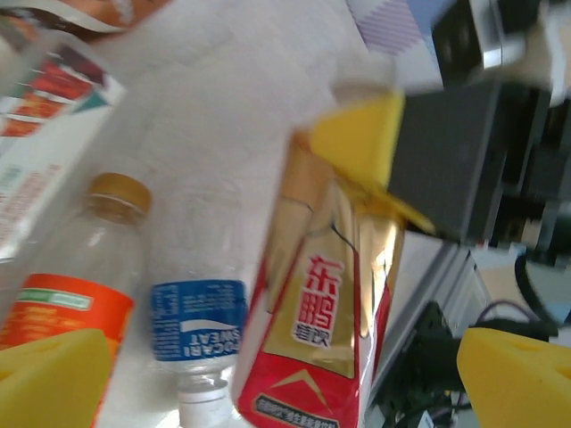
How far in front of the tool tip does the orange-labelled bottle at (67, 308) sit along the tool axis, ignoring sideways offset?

62 mm

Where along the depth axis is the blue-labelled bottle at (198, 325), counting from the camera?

210 mm

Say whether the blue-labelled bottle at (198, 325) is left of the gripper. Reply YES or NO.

YES

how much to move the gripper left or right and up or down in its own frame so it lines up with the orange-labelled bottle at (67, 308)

103 mm left / 40 mm down

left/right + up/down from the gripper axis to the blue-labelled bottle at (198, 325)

50 mm left / 80 mm down

